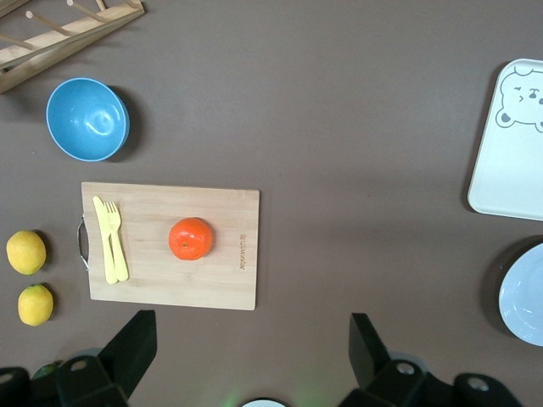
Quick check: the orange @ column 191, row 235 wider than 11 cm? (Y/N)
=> N.
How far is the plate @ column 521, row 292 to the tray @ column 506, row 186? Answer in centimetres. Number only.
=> 20.8
